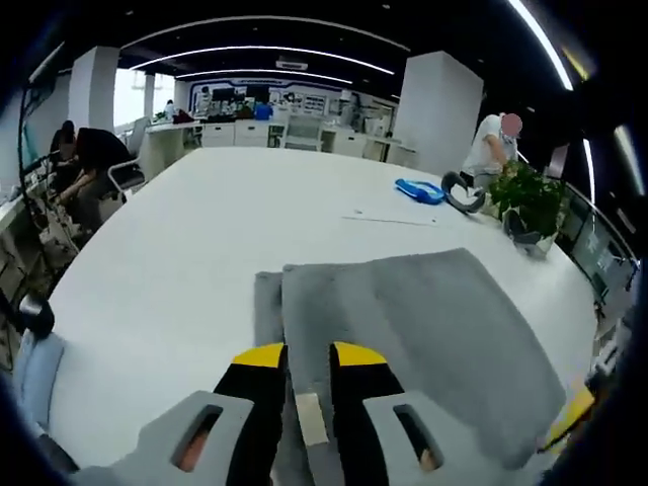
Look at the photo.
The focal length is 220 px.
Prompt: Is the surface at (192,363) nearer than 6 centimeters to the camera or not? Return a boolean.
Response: False

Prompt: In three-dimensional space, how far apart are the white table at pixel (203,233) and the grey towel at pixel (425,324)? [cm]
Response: ~31.0 centimeters

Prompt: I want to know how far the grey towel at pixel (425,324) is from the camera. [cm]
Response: I'd say 20.5 centimeters.

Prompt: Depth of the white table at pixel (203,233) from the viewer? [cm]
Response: That's 27.5 centimeters.

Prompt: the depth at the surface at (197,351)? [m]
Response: Depth: 0.142 meters.

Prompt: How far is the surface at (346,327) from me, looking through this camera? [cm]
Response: It's roughly 19.2 centimeters from the lens.

